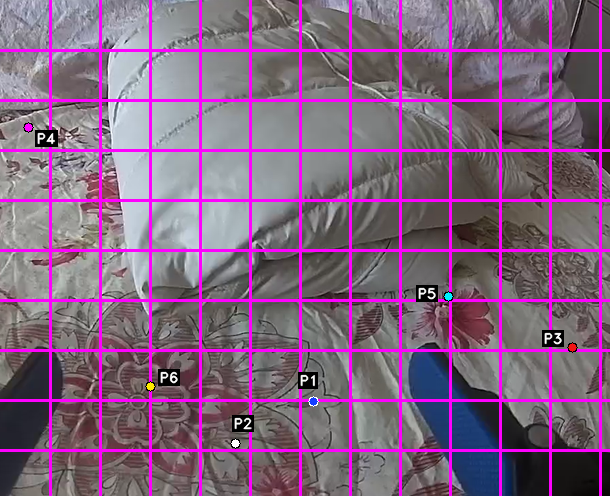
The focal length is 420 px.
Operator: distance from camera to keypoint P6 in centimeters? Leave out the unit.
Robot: 21.1
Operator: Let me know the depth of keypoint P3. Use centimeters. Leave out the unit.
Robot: 29.2
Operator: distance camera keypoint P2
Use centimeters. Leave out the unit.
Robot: 19.7
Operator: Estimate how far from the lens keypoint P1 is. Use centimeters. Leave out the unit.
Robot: 22.4
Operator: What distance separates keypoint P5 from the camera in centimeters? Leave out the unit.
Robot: 30.7
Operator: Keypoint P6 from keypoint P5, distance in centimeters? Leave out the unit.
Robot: 22.2
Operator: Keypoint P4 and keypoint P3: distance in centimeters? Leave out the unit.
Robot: 58.4
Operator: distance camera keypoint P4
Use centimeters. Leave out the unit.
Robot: 37.5
